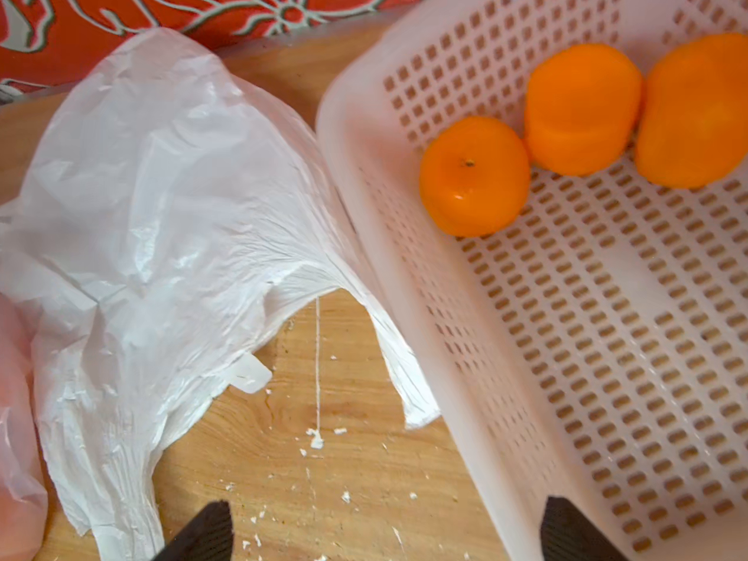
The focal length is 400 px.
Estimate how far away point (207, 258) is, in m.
0.376
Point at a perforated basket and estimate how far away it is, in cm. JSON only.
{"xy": [608, 330], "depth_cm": 26.3}
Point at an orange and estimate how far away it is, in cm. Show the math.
Location: (474, 162)
Endpoints: (419, 176), (530, 176)
Size in pixels = 530 - 419 = 111 px
Actual size ≈ 7.3 cm
Distance = focal length · actual size / size in pixels = 400 · 7.3 / 111 = 26.3 cm
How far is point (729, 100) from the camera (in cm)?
20.7
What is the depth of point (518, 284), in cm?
28.4
